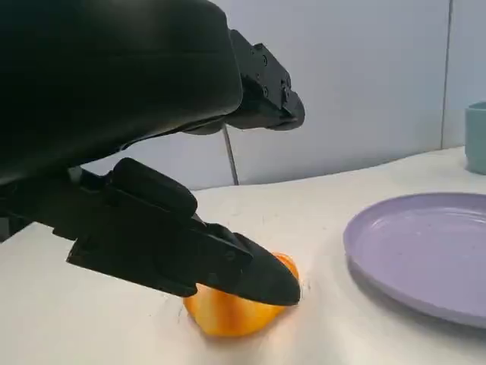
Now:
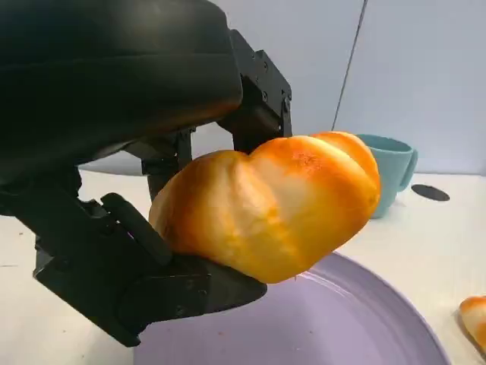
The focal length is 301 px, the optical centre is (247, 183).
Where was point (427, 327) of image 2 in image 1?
out of view
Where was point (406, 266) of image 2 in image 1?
out of view
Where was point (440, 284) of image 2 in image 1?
out of view
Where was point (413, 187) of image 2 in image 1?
out of view
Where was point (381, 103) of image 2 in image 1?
out of view
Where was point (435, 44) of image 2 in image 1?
out of view
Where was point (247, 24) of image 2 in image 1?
[353, 44]
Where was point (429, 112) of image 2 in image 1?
out of view
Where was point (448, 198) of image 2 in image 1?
out of view
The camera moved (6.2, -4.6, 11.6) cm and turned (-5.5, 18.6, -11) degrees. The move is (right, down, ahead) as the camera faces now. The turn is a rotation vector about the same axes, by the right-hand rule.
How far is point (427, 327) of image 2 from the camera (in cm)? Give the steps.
In image 1: out of view, so can't triangulate
Depth by eye: about 23.0 cm
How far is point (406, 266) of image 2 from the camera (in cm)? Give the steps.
In image 1: out of view, so can't triangulate
Depth by eye: about 33.9 cm
